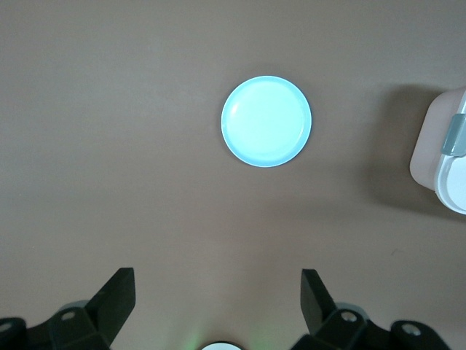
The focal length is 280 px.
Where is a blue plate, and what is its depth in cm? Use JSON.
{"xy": [266, 114], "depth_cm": 59.2}
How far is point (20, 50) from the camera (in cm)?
60.7
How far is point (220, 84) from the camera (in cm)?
59.3
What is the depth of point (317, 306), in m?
0.120
